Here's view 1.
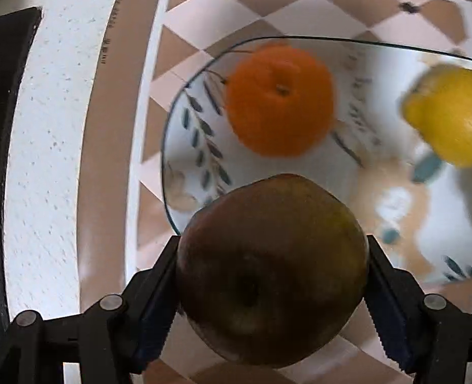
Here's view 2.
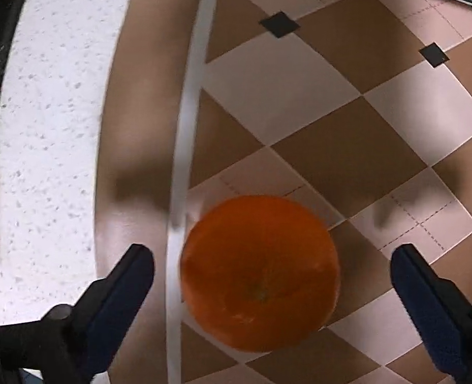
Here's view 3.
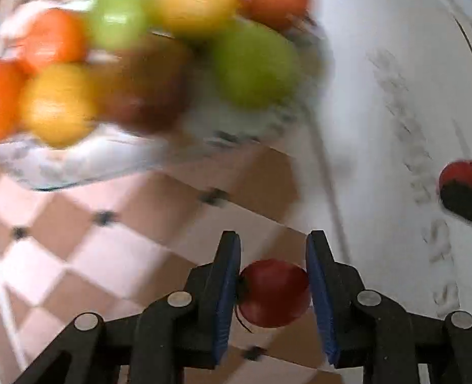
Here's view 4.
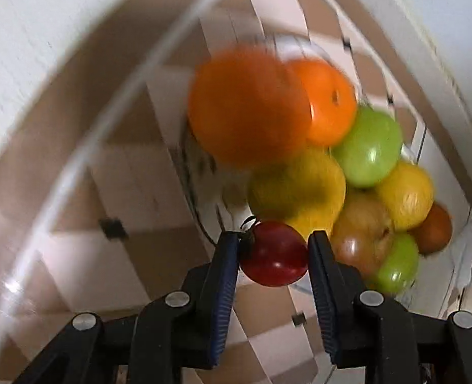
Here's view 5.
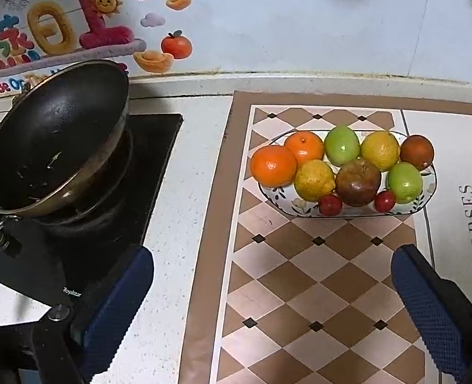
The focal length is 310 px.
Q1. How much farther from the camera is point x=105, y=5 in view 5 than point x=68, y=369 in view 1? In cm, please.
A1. 22.8 cm

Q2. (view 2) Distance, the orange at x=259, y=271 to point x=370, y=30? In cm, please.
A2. 12.3 cm

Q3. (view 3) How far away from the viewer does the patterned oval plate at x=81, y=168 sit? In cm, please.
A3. 21.9 cm

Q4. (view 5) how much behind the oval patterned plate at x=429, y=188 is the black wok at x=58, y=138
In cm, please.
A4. 11.5 cm

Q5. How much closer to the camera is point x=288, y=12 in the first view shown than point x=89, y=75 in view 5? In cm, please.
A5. 28.0 cm

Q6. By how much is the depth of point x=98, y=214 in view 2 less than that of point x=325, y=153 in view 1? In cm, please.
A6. 5.1 cm

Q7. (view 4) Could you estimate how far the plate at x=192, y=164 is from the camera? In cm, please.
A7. 18.1 cm

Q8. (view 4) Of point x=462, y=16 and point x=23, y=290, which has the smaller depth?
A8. Point x=23, y=290

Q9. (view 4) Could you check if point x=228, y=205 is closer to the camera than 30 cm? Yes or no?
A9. Yes

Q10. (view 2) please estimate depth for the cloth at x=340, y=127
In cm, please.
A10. 13.6 cm

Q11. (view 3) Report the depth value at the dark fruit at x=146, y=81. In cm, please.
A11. 18.0 cm

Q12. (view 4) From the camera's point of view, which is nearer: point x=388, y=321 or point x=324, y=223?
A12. Point x=388, y=321

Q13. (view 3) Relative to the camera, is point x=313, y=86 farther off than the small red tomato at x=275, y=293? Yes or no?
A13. Yes

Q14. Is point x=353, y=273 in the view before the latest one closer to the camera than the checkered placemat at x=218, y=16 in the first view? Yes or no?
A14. Yes

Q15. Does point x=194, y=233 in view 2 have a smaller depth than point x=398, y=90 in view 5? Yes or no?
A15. Yes

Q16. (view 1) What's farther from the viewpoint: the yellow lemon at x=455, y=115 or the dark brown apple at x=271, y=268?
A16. The yellow lemon

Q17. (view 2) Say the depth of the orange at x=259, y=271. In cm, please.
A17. 10.1 cm

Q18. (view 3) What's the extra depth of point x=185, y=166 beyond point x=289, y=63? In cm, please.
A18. 3.6 cm

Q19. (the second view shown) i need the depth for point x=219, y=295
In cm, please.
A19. 10.4 cm

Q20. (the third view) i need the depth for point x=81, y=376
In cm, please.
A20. 5.1 cm

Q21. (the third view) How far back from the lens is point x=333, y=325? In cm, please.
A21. 7.0 cm

